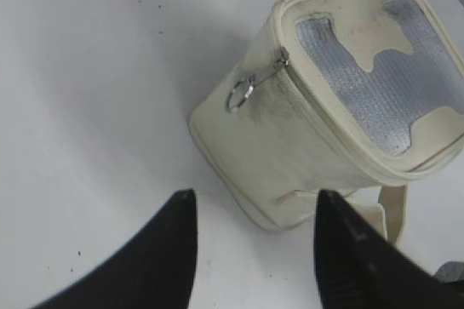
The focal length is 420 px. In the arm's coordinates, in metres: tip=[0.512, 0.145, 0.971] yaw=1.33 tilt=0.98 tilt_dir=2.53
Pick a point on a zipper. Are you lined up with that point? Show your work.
Zipper: pixel (291, 92)
Where the gripper would land if lowered vertically: (102, 290)
Error right in the image: about 0.071 m
Error up in the image: about 0.106 m
Image right, in the arm's axes = (cos(yaw), sin(yaw)) = (cos(1.33), sin(1.33)) = (0.238, 0.971)
Image up, in the arm's axes = (-sin(yaw), cos(yaw)) = (-0.971, 0.238)
Move = error right * image right + error up * image up = 0.071 * (0.238, 0.971) + 0.106 * (-0.971, 0.238) = (-0.086, 0.094) m
Target = tip + move = (0.512, 0.145) + (-0.086, 0.094) = (0.426, 0.239) m
Distance to move = sqrt((-0.086)^2 + 0.094^2) = 0.127 m
Lined up (within 0.02 m)? 0.127 >= 0.02, so no
